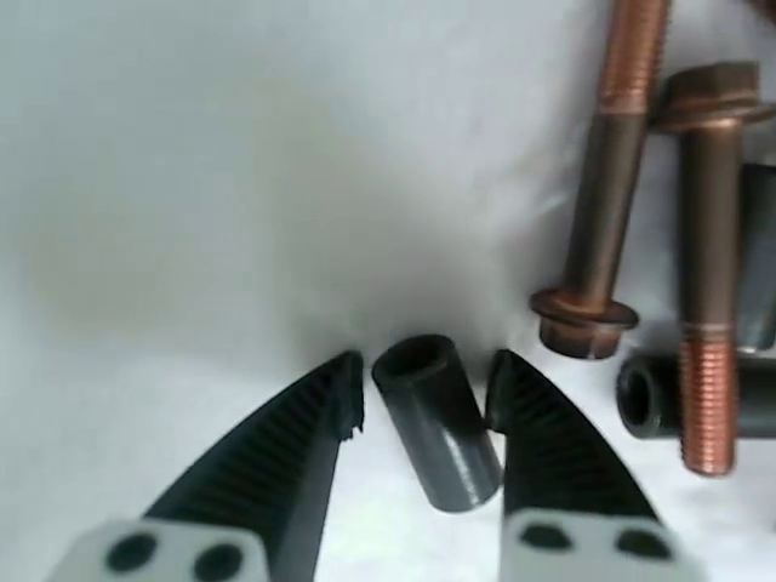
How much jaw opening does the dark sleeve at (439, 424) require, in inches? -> 0.7 in
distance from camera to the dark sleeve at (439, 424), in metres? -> 0.122 m
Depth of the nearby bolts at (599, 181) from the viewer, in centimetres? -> 10.7 cm
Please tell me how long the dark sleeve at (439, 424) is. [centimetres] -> 4.2 cm
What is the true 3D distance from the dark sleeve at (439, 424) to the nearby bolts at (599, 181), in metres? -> 0.061 m
